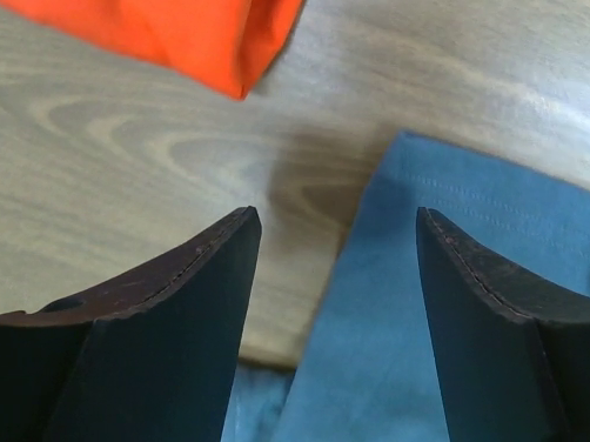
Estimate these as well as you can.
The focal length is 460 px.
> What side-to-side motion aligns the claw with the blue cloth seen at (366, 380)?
right 1.0 centimetres
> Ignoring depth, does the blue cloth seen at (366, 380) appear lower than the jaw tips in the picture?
yes
